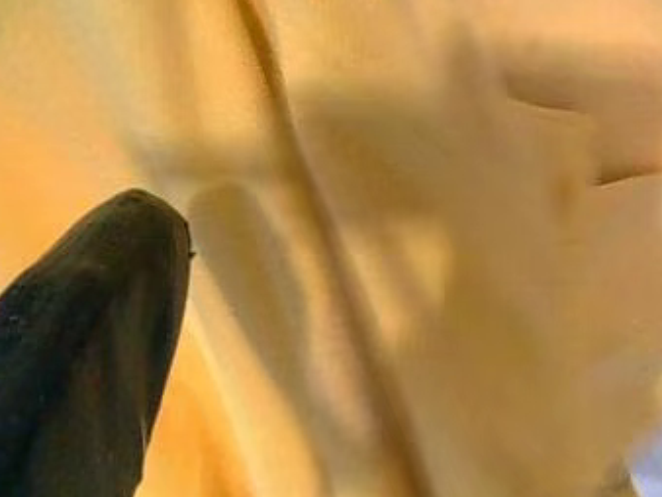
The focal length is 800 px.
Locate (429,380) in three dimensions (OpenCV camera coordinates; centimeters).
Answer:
(1.7, 2.3, 13.7)

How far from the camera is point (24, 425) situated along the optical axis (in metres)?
0.064

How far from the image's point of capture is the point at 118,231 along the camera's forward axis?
0.295 ft

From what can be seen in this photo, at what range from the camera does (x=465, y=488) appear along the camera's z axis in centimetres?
13.5

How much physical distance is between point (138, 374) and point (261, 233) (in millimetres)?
39

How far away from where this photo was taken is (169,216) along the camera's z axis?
0.100 metres

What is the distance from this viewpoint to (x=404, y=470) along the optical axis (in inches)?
5.56

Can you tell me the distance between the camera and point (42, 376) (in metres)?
0.068

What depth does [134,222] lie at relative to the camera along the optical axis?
0.308 ft

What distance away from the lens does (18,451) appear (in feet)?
0.208

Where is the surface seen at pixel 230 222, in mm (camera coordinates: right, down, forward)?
(-15, -4, 121)
